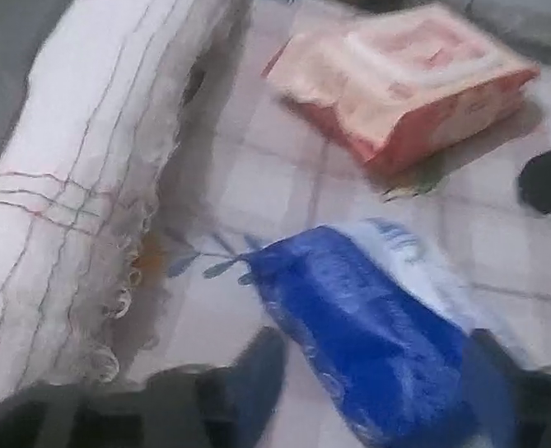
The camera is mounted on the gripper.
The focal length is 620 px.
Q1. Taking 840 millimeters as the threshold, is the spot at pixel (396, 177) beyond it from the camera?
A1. no

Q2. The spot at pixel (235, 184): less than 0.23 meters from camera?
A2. no

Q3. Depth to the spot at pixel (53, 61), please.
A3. about 34.2 centimeters

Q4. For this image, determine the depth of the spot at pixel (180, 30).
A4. about 36.7 centimeters

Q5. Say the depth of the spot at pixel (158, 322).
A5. about 28.1 centimeters

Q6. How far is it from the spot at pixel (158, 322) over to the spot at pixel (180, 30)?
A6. about 18.6 centimeters

